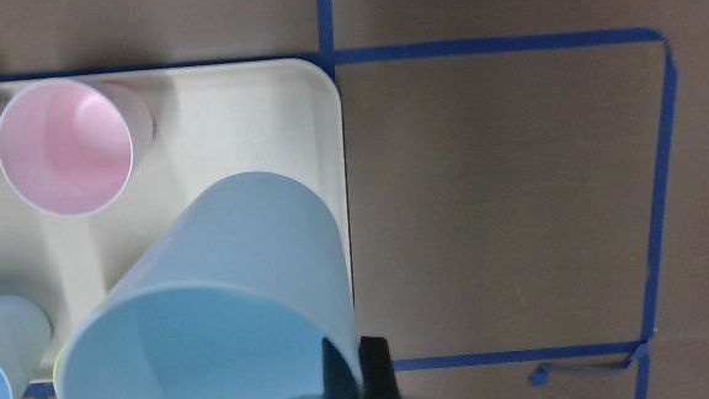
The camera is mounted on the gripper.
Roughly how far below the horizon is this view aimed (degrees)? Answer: 72 deg.
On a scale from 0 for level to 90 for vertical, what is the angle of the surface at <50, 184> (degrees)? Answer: 81 deg.
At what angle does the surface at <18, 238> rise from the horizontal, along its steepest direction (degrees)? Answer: 2 deg.
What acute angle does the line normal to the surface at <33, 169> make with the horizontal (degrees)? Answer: 11 deg.
